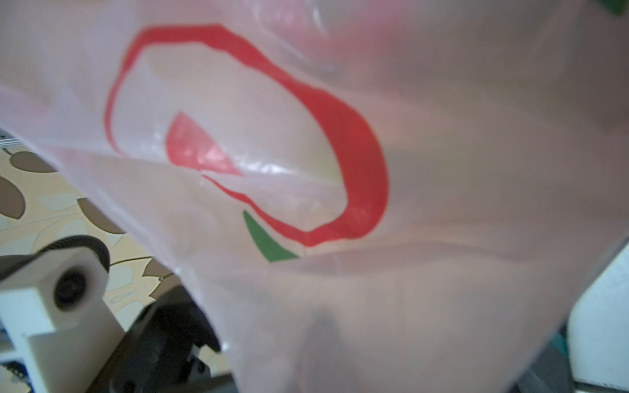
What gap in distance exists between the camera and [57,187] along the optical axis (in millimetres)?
595

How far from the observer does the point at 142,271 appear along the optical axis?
0.616 m

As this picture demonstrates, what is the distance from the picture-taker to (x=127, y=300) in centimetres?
58.8
